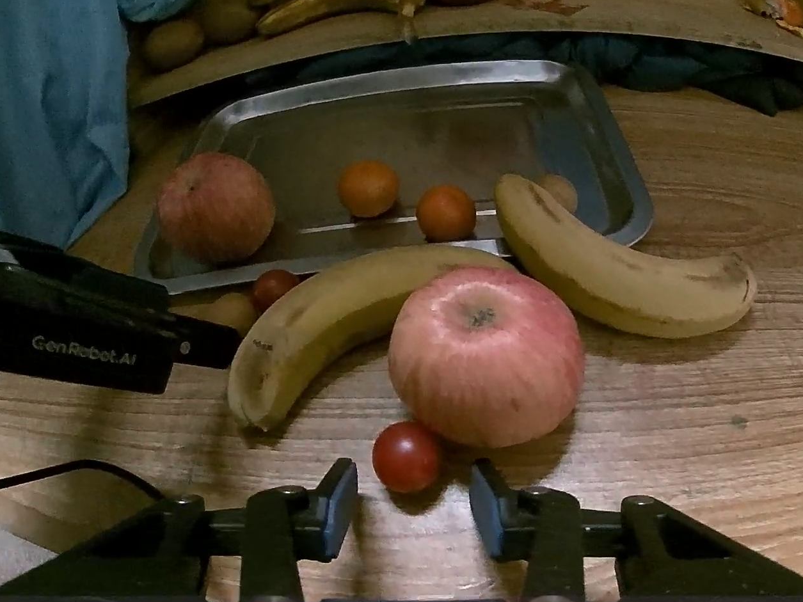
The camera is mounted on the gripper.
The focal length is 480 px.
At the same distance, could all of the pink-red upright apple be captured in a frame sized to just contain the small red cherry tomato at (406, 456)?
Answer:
No.
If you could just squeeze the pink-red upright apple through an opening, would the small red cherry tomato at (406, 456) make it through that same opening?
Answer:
Yes.
